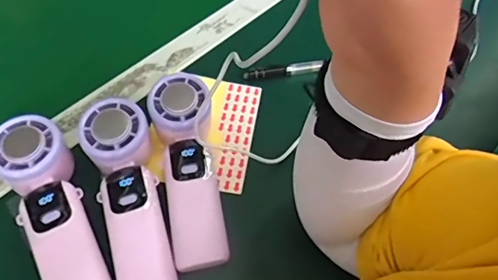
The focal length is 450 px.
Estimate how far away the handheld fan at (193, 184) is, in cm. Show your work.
Endpoints: (174, 73), (200, 268)
True span ≈ 17.0 cm
Span in pixels = sqrt((200 - 174)^2 + (268 - 73)^2) = 197 px
Distance = focal length * true span / span in pixels = 450 * 17.0 / 197 = 38.8 cm
